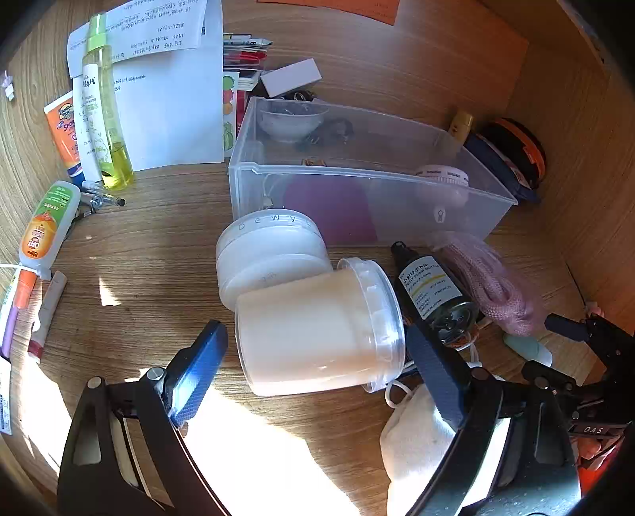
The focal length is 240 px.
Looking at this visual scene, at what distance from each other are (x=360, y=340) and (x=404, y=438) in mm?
60

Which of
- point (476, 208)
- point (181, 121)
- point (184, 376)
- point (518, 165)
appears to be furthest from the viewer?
point (518, 165)

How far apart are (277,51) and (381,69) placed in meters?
0.169

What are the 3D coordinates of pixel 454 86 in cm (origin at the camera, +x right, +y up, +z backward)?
(25.8, 32.2, -32.2)

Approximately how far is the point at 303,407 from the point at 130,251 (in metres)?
0.181

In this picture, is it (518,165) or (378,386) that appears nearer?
(378,386)

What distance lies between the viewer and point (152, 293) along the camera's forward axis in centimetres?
14.6

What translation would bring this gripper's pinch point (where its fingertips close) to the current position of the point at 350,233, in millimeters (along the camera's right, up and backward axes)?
(25, 53, -56)

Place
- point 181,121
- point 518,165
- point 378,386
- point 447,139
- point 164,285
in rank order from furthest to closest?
point 518,165, point 447,139, point 181,121, point 164,285, point 378,386

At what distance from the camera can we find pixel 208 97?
0.197 meters

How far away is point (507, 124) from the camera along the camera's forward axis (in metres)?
0.310

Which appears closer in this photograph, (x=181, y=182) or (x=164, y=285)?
(x=164, y=285)

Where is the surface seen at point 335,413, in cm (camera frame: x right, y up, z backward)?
(1.0, -8.9, -11.8)

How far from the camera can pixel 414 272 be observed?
0.486ft

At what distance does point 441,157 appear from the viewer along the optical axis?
28.6cm

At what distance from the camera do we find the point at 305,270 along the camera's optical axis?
115 millimetres

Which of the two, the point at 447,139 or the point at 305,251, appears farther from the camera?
the point at 447,139

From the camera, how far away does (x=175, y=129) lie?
21.5 centimetres

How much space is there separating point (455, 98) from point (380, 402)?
0.505 m

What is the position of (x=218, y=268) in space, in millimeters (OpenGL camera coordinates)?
(-50, -6, -116)

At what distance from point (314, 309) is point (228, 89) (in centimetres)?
25.7

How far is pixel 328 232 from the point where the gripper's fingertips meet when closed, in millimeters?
74

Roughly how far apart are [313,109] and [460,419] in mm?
291

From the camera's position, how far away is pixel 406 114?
37.1cm

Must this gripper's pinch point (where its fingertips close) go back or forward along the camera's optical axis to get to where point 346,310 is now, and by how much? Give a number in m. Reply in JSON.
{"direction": "back", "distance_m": 0.037}

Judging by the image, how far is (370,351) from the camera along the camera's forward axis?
8.9 cm

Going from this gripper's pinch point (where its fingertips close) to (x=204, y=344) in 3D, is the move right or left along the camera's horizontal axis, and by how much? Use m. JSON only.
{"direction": "left", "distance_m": 0.046}
